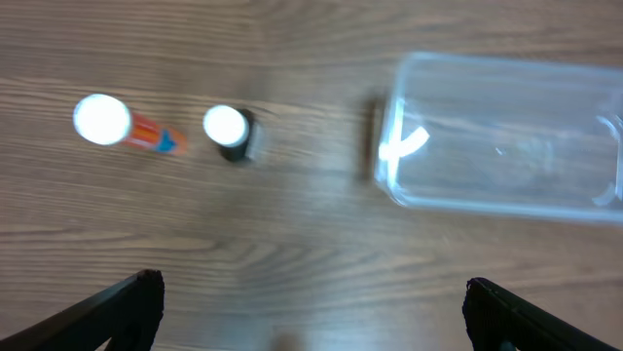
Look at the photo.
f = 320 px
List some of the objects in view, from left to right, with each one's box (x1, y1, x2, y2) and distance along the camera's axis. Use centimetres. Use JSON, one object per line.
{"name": "orange bottle with white cap", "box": [73, 94, 187, 155], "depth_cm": 21.8}
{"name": "black bottle with white cap", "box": [203, 104, 256, 162], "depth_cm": 24.7}
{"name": "clear plastic container", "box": [375, 53, 623, 222], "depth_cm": 36.8}

